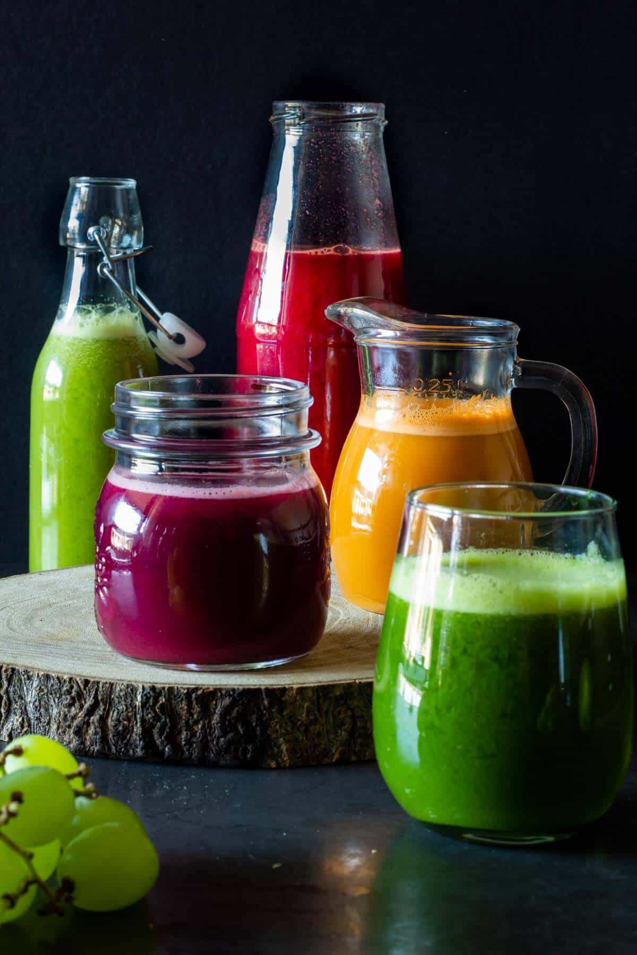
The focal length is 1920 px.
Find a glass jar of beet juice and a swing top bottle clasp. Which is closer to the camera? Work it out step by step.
Glass jar of beet juice: pixel (212, 523), depth ≈ 66.7 cm
Swing top bottle clasp: pixel (164, 323), depth ≈ 85.0 cm
Depths: 66.7 < 85.0
Answer: glass jar of beet juice
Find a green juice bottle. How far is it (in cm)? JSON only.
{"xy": [83, 374], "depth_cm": 83.6}
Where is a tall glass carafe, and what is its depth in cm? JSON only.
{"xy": [320, 257], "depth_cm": 80.0}
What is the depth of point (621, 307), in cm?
92.1
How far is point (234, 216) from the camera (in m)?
0.930
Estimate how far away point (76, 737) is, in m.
0.667
